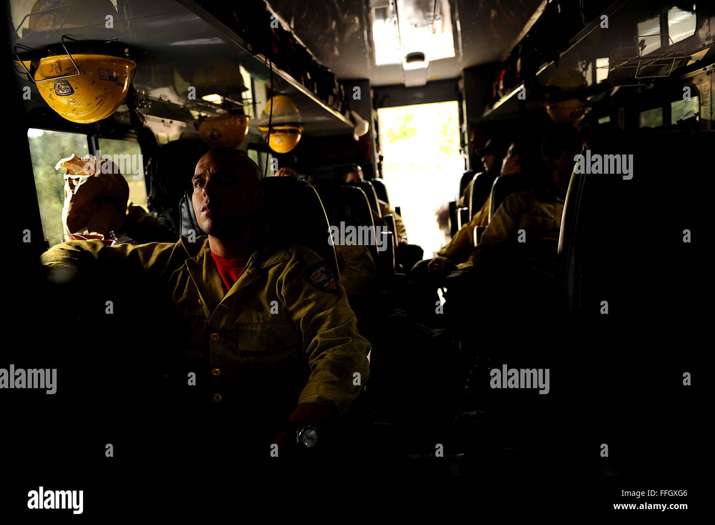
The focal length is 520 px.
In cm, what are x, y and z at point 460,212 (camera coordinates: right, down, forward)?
(115, -56, 584)

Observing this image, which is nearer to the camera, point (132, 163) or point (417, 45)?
point (132, 163)

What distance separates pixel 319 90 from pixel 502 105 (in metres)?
2.99

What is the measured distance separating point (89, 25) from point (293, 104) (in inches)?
120

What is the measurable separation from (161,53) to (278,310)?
258 cm

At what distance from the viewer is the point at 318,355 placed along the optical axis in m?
1.58

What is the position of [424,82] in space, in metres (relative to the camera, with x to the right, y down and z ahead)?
(1.35, -3.61, 10.47)

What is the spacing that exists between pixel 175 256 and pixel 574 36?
3.47 metres

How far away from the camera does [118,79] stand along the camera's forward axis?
2.56 metres

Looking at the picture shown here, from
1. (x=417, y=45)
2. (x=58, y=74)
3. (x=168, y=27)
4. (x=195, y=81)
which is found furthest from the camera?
(x=417, y=45)

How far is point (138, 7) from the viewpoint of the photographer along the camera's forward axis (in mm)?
2541

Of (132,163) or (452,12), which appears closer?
(132,163)

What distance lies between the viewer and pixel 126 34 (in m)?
3.03

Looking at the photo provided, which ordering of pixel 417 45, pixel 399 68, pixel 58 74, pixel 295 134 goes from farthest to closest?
pixel 399 68, pixel 417 45, pixel 295 134, pixel 58 74

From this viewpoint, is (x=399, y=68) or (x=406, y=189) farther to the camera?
(x=406, y=189)

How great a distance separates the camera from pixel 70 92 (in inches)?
94.0

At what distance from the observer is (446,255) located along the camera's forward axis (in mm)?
3846

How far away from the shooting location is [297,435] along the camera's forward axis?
132 centimetres

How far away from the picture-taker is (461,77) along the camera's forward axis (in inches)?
398

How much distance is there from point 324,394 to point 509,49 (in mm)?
8038

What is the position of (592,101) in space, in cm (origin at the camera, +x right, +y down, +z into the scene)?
(255, -175, 567)

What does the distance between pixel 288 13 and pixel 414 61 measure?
2902 millimetres

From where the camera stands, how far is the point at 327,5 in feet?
17.2
